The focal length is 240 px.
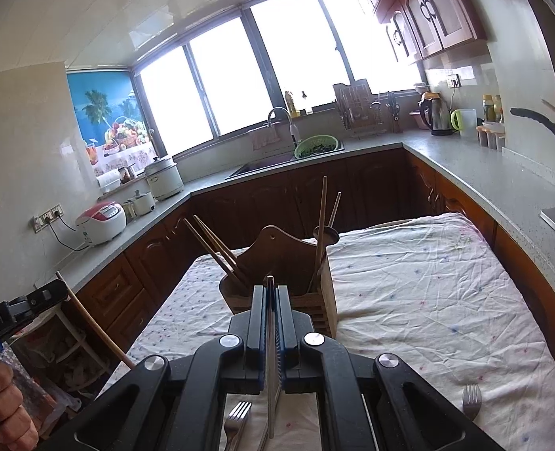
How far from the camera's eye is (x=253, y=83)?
6.249 ft

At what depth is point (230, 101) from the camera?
2.021 meters

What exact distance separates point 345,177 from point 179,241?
1.098 metres

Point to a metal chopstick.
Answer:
(271, 354)

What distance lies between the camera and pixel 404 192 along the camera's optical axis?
1.299 metres

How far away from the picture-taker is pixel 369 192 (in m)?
1.366

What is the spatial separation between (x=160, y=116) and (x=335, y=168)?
6.404ft

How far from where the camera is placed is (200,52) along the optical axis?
1.824 metres

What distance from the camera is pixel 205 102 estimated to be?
2036 millimetres

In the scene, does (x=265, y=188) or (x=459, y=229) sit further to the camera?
(x=265, y=188)

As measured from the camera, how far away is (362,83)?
1494 millimetres

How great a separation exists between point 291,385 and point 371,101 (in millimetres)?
1804

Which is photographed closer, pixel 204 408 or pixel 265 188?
pixel 204 408

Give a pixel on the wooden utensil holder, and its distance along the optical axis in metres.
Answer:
[318, 306], 0.298 metres

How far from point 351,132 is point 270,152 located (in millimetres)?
667

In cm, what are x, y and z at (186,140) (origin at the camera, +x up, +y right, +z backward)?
(87.6, -92.1, -226.8)

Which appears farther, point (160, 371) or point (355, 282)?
point (355, 282)

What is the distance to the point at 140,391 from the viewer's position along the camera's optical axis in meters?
0.049

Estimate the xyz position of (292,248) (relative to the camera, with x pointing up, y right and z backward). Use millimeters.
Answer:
(-32, 21, -342)
